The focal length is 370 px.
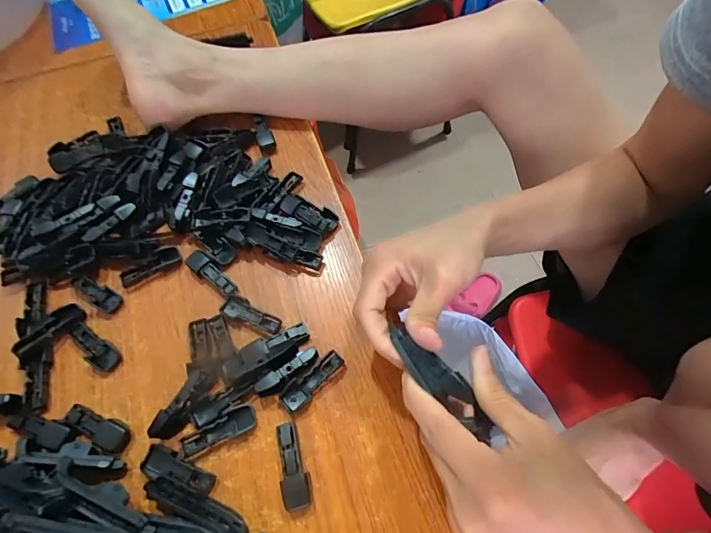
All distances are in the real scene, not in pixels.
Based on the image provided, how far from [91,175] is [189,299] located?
0.558 ft

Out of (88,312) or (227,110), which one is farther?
(227,110)

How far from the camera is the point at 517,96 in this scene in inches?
13.15

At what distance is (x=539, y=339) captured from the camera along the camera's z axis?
45.8 centimetres

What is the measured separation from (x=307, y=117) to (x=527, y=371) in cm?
39.9

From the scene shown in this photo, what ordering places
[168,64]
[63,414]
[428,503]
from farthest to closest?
[168,64] > [63,414] > [428,503]

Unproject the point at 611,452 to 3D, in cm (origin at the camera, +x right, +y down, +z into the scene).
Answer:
(26.3, 19.1, 36.6)

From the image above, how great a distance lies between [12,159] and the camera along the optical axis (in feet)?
1.296

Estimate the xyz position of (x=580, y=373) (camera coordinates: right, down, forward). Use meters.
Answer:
(0.277, 0.132, 0.441)

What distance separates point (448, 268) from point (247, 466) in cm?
18.8

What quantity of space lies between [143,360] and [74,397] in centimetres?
5.4

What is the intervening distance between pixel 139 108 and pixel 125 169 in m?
0.066

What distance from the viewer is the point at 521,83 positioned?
33.2 centimetres

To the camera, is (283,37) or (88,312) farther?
(283,37)

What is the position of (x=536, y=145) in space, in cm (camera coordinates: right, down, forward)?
(17.4, -11.5, 35.1)

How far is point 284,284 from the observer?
12.08 inches

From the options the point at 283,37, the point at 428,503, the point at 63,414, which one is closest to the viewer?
the point at 428,503

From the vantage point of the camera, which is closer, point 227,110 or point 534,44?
point 534,44

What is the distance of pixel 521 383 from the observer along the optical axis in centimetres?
45.4

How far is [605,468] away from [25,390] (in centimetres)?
52.3

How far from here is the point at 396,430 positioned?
9.76 inches

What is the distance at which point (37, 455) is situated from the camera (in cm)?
24.5

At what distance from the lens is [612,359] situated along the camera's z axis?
1.420ft
